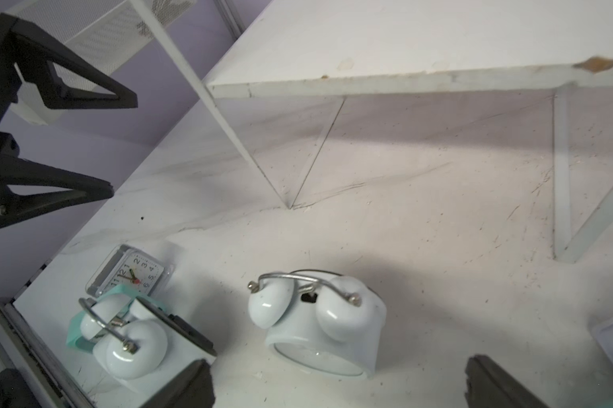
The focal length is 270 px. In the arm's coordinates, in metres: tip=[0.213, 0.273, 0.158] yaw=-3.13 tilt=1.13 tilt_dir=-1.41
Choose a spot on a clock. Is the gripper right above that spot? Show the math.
Clock: at (131, 268)
Spot straight below the gripper: (393, 405)
Offset right in the picture: about -0.280 m
Offset up in the picture: about 0.124 m
Picture right, in the arm's axes = (cos(yaw), sin(yaw)) = (cos(-3.13), sin(-3.13)) = (-1.000, -0.012)
Picture up, in the arm's axes = (-sin(yaw), cos(yaw)) = (0.012, -1.000)
Move = offset right * picture right + offset up * picture up = -0.280 * (-1.000, -0.012) + 0.124 * (0.012, -1.000) = (0.281, -0.121) m
New position = tip + move = (0.213, 0.273) + (0.281, -0.121) = (0.494, 0.152) m
Length of the move = sqrt(0.281^2 + (-0.121)^2) = 0.306 m
Lined up (within 0.02 m)? 0.306 >= 0.02, so no
